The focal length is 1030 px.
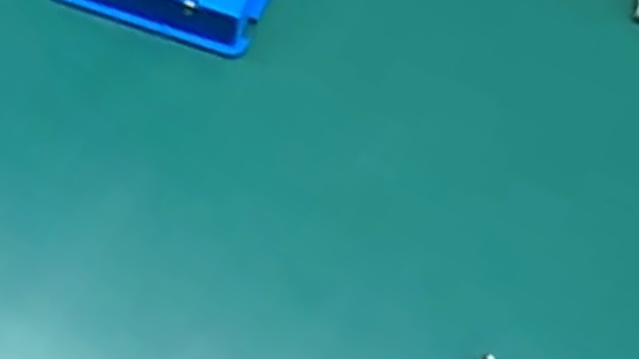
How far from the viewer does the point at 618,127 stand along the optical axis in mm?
339

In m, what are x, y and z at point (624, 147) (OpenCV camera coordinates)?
(0.092, -0.010, 0.336)

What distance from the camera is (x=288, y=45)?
1.075 feet

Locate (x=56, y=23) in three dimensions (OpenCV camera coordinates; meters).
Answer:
(-0.084, -0.050, 0.321)

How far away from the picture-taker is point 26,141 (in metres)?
0.303

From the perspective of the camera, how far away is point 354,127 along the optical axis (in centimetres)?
31.6

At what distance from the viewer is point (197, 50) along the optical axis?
32.0 cm

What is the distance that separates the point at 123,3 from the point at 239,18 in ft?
0.124

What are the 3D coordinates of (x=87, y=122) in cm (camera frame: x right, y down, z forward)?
(-7.1, -1.7, 30.7)

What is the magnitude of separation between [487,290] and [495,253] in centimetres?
1.3

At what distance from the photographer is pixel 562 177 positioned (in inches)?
12.64

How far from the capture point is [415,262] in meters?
0.294

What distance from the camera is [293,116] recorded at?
1.032ft

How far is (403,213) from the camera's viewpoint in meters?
0.301

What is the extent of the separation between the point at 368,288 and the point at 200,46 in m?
0.092
